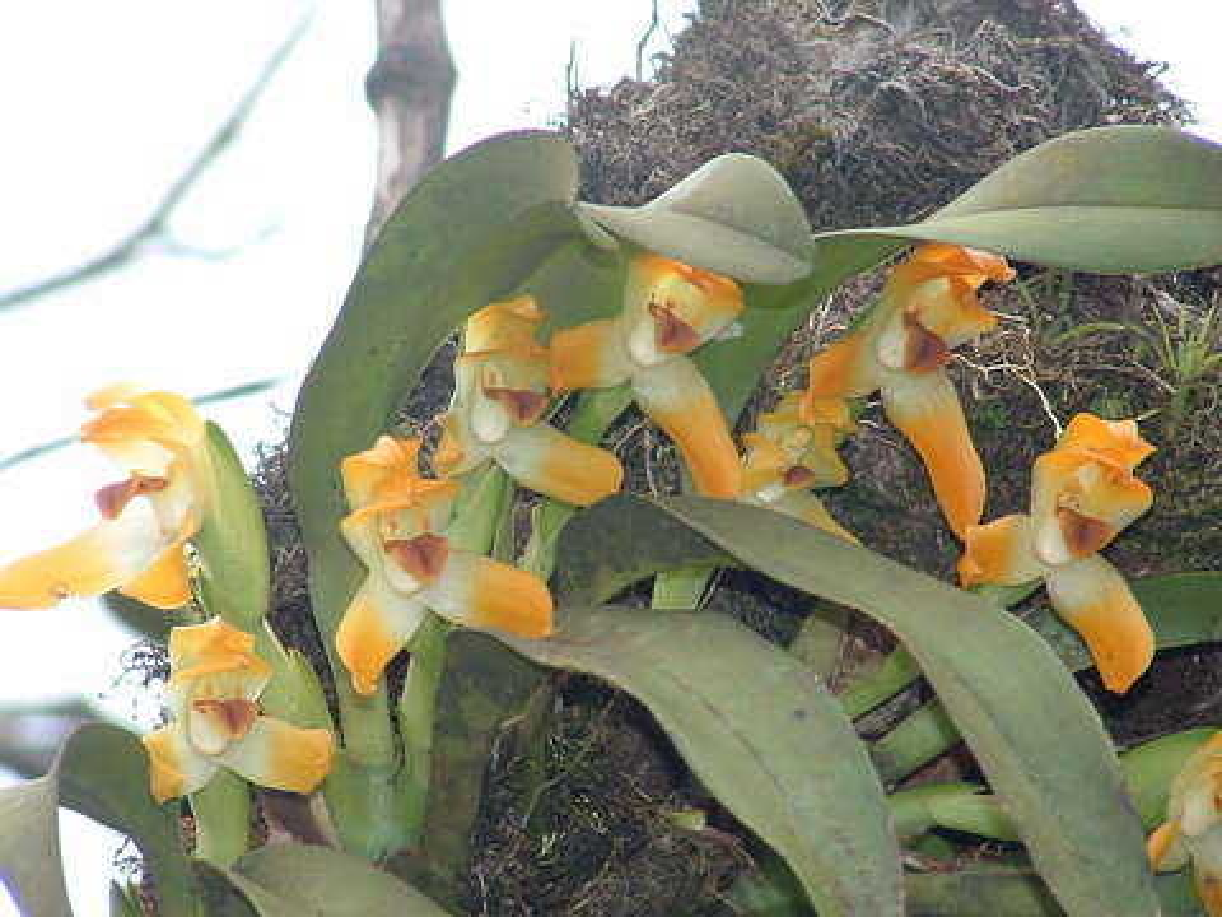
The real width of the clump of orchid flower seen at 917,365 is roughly 3.6 centimeters.
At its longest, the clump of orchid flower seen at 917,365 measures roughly 5.4 centimeters.
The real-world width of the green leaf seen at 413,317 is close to 3.5 centimeters.
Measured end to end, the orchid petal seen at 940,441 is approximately 3.0 centimeters.
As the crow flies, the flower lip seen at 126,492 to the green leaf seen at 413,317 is 6.0 centimeters.
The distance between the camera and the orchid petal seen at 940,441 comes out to 53.2 centimeters.
